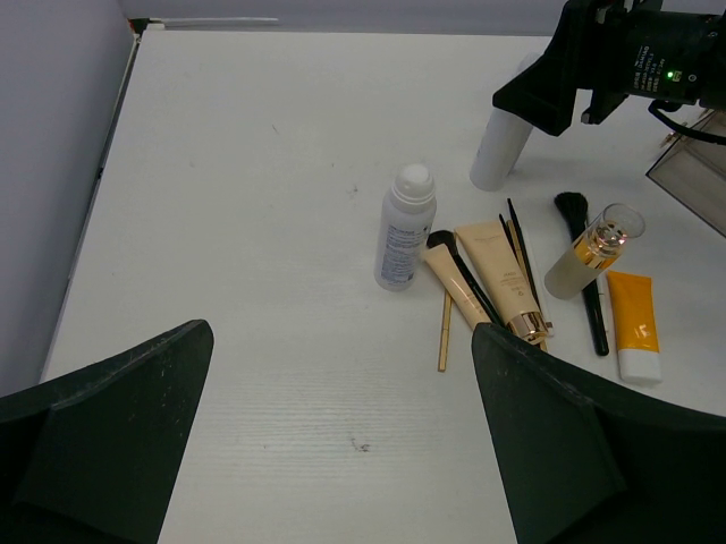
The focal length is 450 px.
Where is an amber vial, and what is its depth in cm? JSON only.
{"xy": [592, 252], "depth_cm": 37.9}
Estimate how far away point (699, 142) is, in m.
0.476
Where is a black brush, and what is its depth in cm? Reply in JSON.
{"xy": [572, 207], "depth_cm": 48.4}
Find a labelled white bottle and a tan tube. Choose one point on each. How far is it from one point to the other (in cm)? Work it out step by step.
Labelled white bottle: pixel (405, 227), depth ≈ 34.3 cm
Tan tube: pixel (504, 272), depth ≈ 43.0 cm
Difference in the image plane ≈ 11.0 cm
Depth difference = 43.0 - 34.3 = 8.7 cm
Distance = √(difference in the image plane² + depth difference²) = √(11.0² + 8.7²) = 14.0 cm
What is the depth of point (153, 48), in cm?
60.3
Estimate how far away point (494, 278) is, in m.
0.430
